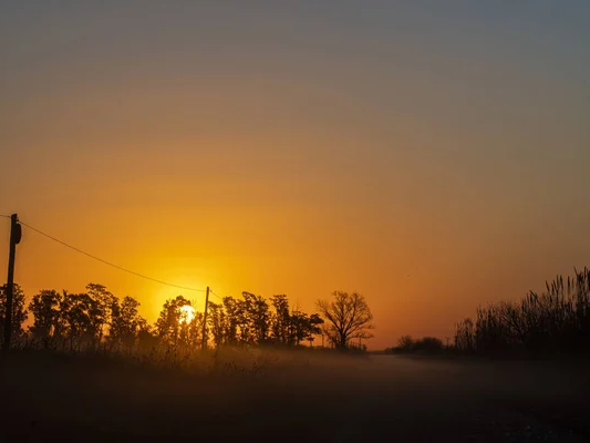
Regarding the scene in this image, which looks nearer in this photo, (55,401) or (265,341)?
(55,401)

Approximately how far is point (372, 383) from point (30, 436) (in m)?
18.8

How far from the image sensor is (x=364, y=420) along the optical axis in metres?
18.3

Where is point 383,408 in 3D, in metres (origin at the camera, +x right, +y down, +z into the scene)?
(2.91, 6.14, 20.71)

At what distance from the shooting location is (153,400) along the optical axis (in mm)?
19010

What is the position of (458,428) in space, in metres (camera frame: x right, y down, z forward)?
(4.52, 5.69, 17.33)

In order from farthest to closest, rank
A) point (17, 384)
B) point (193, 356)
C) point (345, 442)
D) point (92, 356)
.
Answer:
point (193, 356), point (92, 356), point (17, 384), point (345, 442)

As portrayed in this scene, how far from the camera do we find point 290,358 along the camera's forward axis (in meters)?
45.4

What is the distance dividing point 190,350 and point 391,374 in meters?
13.7

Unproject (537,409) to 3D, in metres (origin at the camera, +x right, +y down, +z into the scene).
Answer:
(7.94, 6.15, 20.55)

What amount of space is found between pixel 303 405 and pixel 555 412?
7939 mm

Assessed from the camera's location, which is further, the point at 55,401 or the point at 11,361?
the point at 11,361

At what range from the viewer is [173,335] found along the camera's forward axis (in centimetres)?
3191

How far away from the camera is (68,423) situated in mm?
15449

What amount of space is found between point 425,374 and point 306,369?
7.23 metres

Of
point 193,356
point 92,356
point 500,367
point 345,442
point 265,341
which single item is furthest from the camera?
point 265,341

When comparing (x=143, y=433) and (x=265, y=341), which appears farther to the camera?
(x=265, y=341)

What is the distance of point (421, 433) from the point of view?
16.6 meters

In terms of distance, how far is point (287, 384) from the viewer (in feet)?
87.9

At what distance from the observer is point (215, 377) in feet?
81.3

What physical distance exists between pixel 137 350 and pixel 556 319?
79.8ft

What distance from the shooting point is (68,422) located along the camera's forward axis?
1553 centimetres

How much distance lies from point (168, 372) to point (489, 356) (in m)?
31.7
